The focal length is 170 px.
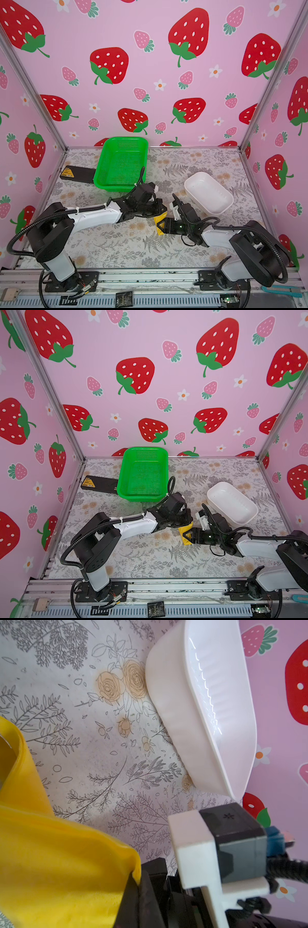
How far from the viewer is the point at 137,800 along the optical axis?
20.6cm

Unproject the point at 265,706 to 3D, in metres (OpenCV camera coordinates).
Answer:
(0.293, -0.167, 0.496)

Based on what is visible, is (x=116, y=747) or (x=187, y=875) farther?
(x=116, y=747)

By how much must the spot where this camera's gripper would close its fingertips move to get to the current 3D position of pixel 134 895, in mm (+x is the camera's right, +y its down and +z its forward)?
(1, -6, -19)

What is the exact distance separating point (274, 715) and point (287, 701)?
3.6cm

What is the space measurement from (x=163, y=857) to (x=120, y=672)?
0.23m

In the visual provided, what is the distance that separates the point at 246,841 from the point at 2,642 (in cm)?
18.6

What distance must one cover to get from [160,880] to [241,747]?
281 millimetres

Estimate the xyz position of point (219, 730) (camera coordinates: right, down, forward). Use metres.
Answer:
(0.127, -0.081, 0.360)

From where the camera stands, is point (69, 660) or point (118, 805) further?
point (118, 805)

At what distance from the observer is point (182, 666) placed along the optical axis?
0.17 metres

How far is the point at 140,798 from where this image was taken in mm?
211

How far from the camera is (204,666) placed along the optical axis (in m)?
0.30

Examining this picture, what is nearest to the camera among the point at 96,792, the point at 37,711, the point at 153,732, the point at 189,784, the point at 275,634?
the point at 37,711

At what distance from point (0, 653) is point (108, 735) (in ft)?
0.31

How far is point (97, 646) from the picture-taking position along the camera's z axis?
0.544 ft

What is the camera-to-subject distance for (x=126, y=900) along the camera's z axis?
0.225ft

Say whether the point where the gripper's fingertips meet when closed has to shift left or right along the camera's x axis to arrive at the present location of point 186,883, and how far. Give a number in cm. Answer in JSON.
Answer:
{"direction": "right", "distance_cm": 2.5}

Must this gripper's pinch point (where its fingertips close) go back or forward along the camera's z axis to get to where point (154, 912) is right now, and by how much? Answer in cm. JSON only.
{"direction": "back", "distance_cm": 2.8}

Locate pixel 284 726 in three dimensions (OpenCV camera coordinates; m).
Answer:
(0.329, -0.112, 0.476)

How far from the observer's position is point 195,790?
1.017 ft

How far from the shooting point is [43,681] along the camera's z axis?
0.428 feet

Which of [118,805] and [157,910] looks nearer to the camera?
[157,910]

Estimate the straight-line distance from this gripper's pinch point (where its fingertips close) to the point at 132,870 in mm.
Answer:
6

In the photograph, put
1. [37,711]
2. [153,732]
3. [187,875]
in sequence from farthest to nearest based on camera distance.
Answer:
1. [153,732]
2. [37,711]
3. [187,875]

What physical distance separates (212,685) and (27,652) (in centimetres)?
27.5

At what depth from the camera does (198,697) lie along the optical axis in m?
0.17
